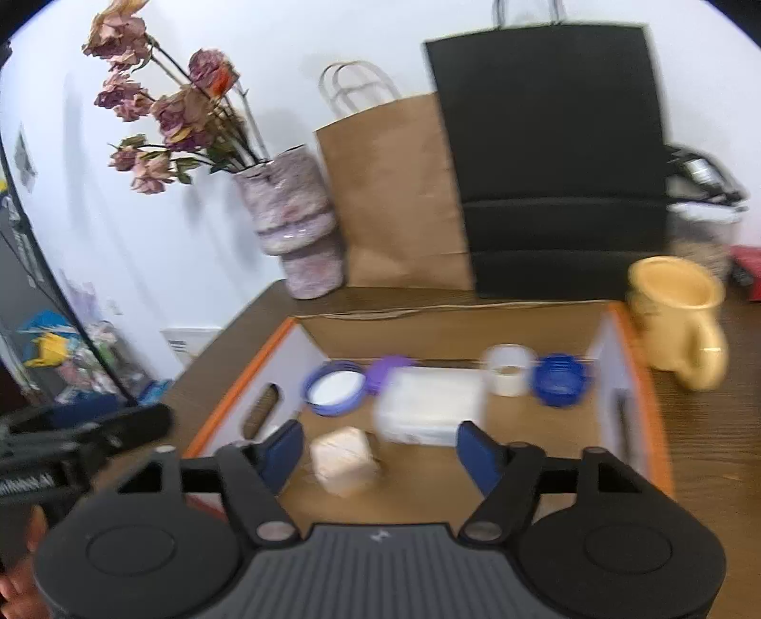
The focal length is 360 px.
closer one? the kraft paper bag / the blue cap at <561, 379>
the blue cap
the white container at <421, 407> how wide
8.9 cm
